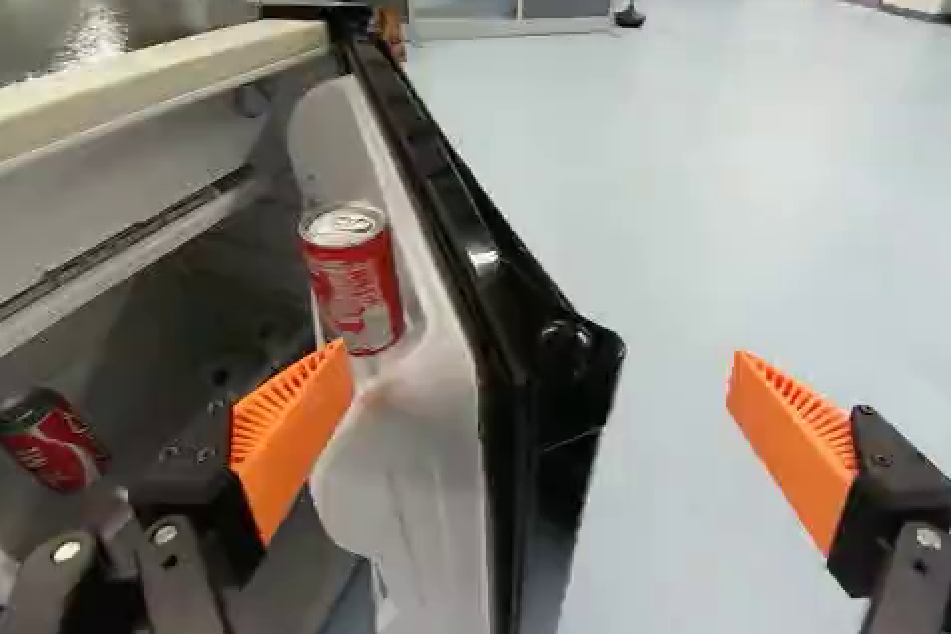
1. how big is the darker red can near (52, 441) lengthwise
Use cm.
11.4 cm
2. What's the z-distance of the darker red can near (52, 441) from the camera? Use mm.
440 mm
